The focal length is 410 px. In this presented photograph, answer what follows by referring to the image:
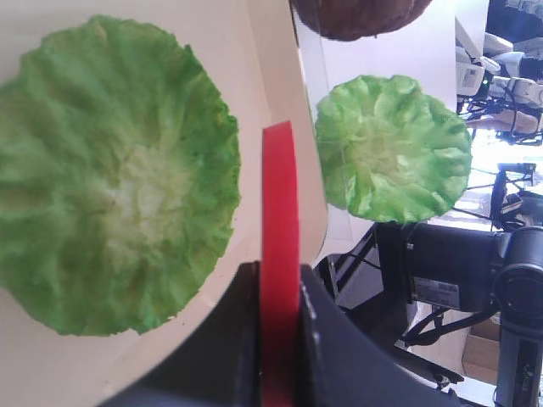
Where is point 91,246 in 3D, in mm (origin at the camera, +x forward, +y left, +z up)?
(149, 64, -22)

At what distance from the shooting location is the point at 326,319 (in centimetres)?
8.6

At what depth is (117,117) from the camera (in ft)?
0.508

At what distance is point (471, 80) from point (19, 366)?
1.144 metres

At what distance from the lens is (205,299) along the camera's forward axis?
0.229 meters

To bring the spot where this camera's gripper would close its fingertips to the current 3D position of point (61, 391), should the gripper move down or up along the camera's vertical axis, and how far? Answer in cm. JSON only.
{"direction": "down", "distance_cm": 5.5}

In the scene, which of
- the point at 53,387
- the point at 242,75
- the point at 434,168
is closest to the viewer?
the point at 53,387

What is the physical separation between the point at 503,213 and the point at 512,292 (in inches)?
134.85

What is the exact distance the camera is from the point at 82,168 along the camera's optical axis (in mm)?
145

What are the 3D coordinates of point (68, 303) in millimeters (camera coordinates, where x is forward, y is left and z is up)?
(143, 70, -40)

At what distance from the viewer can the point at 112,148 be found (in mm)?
154

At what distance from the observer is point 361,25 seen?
238 mm

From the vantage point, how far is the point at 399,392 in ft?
0.199

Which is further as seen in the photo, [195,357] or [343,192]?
[343,192]

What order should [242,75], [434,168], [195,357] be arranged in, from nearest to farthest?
[195,357] → [242,75] → [434,168]

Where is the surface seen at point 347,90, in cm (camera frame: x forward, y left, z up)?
(29.3, -5.3, 6.7)

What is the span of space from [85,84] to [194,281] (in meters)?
0.095

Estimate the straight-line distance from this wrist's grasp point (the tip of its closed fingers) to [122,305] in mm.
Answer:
72

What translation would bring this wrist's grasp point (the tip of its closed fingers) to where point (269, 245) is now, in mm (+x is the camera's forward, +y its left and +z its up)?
(-30, 2, 15)

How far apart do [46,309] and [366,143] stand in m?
0.230

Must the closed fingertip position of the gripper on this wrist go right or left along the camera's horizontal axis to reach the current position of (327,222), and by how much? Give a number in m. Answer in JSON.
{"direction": "right", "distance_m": 0.037}

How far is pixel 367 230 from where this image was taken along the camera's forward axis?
16.29 inches

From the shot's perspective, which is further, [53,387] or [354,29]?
[354,29]

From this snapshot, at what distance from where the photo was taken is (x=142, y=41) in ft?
0.523

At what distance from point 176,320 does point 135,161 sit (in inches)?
3.73

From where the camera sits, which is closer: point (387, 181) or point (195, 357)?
point (195, 357)

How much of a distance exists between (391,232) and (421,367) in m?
0.910
